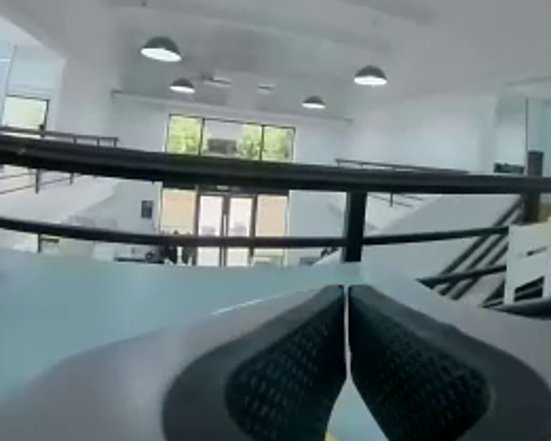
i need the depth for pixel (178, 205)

6.63 meters

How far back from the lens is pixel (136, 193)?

6.31 meters

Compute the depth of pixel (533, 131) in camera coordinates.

3.74 meters

